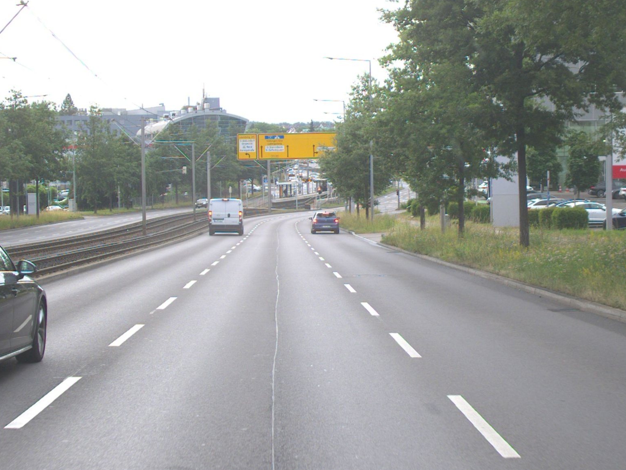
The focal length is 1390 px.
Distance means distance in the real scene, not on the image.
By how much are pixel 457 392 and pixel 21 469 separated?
472cm

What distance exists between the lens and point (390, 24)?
120ft

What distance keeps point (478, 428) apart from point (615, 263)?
1675 cm

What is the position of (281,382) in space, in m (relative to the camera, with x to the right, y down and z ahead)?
(-0.28, 1.32, 12.47)

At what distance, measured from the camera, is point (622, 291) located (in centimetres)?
2228

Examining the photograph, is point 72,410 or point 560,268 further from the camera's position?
point 560,268

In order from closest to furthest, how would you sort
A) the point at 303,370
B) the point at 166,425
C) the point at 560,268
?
the point at 166,425 < the point at 303,370 < the point at 560,268

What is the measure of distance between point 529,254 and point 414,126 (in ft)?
55.6

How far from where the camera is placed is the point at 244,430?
9.74 metres

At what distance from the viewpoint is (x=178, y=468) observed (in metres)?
8.26

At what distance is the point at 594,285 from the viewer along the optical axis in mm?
23079

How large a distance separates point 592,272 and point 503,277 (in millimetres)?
5742

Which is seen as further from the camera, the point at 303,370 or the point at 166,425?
the point at 303,370

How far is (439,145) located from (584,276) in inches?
1213

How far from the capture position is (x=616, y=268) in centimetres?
2527

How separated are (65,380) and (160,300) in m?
11.2

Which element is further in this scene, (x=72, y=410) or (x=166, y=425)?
(x=72, y=410)

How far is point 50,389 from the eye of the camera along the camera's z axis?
11.8 m

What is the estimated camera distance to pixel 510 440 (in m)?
9.46

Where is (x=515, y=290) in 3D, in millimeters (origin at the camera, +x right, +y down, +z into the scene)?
(3917, 1057, 26907)

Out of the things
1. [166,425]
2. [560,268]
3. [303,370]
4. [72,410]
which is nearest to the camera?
[166,425]

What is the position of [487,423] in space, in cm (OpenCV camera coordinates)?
(126, 136, 1012)

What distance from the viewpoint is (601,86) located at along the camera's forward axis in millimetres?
37117
